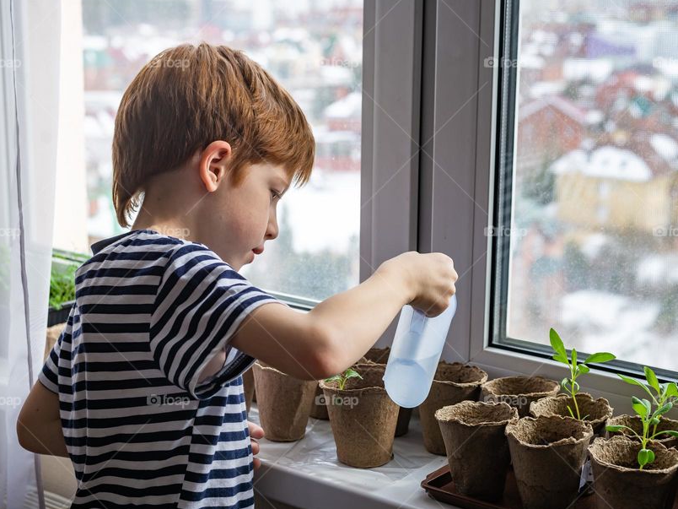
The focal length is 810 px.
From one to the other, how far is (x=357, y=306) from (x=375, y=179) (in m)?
0.56

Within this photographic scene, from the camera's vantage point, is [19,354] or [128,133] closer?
[128,133]

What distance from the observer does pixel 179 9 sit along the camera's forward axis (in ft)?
5.13

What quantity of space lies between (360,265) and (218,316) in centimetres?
64

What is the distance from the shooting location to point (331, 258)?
143 cm

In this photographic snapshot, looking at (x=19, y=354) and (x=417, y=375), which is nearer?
(x=417, y=375)

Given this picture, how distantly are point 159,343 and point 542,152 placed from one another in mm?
652

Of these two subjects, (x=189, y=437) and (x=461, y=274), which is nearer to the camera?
(x=189, y=437)

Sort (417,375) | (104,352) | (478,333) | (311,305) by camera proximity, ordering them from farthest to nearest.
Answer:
(311,305) > (478,333) > (417,375) > (104,352)

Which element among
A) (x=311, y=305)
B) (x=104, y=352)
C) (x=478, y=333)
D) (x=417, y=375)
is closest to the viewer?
(x=104, y=352)

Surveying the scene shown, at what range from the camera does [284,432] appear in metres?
1.19

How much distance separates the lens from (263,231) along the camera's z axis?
2.95 feet

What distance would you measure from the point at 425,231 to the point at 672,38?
17.2 inches

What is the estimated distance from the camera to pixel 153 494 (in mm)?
852

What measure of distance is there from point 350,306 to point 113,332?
248 millimetres

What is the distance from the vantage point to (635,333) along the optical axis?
3.67 ft

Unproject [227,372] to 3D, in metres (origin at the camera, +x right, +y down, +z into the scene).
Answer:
(-0.11, 0.11, 0.76)

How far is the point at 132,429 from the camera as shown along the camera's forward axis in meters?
0.85

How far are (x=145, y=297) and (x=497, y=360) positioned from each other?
2.02ft

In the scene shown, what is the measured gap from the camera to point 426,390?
1058 mm

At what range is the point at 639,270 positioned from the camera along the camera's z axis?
1100 millimetres

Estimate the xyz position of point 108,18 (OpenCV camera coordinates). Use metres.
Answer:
(-0.49, -0.50, 1.70)

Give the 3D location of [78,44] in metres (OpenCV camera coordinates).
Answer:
(-0.57, -0.46, 1.76)
